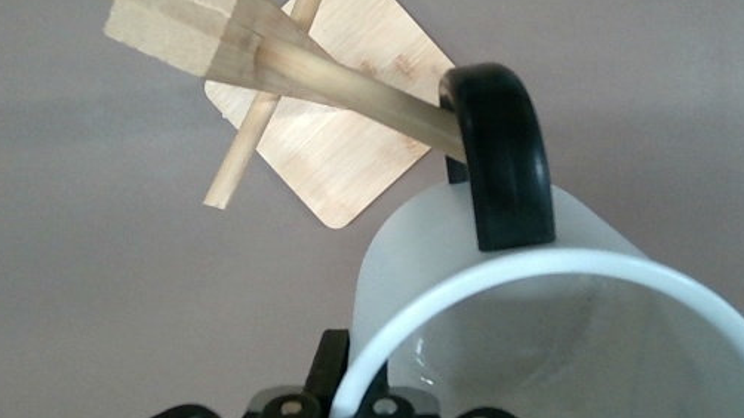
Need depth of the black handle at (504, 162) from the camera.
10.9 cm
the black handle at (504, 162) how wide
1.5 cm
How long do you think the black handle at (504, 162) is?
4.0 cm
